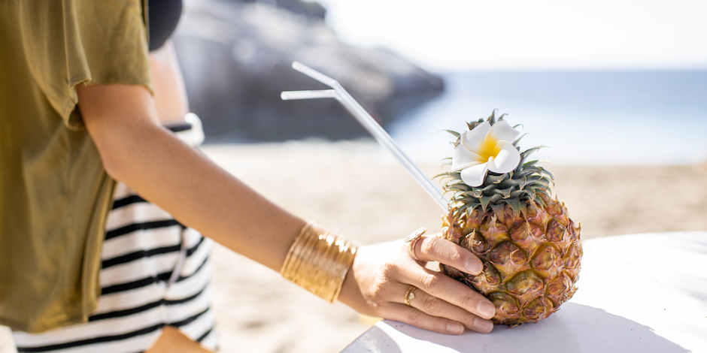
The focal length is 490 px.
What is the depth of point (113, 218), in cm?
46.0
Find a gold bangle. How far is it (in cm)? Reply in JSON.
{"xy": [319, 261], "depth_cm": 41.9}
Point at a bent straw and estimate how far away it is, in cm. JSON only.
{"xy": [365, 123], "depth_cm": 41.7}
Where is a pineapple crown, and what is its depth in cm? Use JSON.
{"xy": [499, 183], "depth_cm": 36.7}
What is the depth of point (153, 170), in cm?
39.4
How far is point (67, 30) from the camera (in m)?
0.36
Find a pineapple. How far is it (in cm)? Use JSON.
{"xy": [514, 238], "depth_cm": 36.1}
